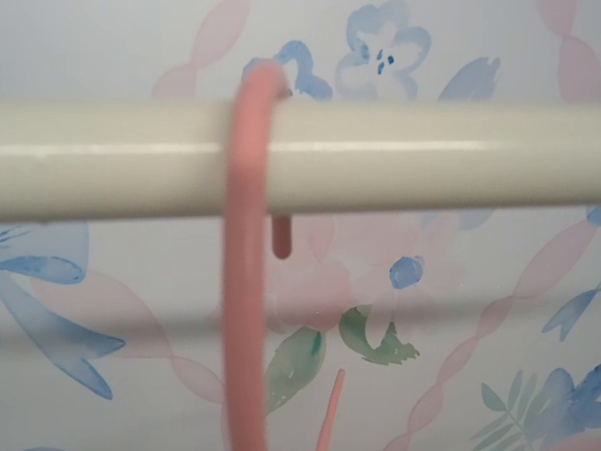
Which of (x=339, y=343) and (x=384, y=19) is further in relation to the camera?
(x=339, y=343)

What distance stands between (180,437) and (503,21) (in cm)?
38.1

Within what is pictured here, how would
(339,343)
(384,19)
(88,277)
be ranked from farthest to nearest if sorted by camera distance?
(339,343)
(384,19)
(88,277)

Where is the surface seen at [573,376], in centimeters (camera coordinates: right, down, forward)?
(27.4, 14.6, 48.6)

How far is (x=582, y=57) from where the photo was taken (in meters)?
0.40

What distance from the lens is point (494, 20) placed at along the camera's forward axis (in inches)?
14.43

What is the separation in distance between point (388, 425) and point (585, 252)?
22.8 cm

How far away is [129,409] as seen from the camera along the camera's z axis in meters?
0.34

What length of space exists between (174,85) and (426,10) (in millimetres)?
178

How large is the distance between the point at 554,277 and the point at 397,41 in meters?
0.25

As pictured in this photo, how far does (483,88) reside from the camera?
0.38 m

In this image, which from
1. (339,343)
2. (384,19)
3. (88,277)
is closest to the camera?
(88,277)

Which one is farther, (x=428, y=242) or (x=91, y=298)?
(x=428, y=242)

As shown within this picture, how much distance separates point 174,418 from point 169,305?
0.307 ft

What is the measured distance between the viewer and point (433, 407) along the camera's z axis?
1.439 ft

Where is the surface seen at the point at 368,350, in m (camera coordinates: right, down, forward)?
(0.057, 0.103, 0.400)

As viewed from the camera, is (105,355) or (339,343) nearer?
(105,355)

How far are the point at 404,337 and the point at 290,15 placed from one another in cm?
25.2

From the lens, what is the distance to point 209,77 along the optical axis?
31.0 centimetres

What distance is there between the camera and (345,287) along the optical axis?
1.239 feet

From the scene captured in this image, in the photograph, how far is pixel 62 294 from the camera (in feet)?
1.00

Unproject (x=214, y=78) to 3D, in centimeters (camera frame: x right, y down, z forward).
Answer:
(-5.7, -8.6, 31.1)

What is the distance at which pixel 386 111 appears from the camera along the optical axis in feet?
0.22
